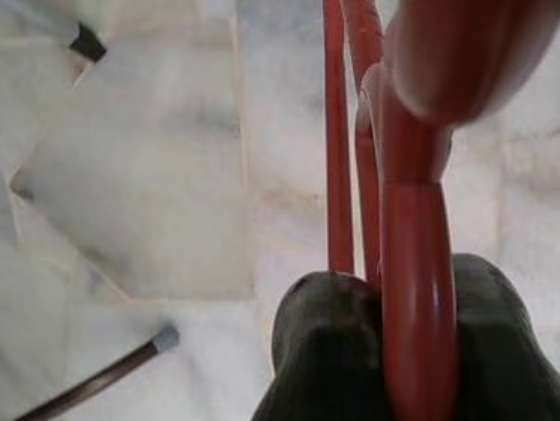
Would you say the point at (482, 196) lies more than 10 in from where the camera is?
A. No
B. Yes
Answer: B.
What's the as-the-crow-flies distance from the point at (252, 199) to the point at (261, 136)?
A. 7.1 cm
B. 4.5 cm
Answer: A.
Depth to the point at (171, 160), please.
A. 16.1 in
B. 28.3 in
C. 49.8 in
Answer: B.
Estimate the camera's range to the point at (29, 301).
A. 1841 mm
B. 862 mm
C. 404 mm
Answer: B.
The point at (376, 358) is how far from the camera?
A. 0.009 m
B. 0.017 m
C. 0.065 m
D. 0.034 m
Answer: C.
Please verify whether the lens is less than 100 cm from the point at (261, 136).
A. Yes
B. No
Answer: A.
